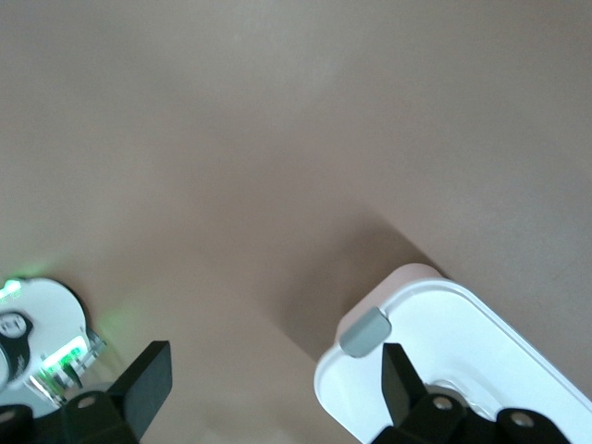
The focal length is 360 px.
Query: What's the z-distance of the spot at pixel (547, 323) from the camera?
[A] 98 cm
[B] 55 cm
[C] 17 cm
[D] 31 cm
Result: B
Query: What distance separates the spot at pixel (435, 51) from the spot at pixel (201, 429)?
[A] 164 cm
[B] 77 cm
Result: B
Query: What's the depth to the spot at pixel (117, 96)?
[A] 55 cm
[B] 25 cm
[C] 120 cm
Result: A
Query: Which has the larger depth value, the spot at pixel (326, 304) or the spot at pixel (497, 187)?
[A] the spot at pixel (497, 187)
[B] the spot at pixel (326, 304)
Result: B
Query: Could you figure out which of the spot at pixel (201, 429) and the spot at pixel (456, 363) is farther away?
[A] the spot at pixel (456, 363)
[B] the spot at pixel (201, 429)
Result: B
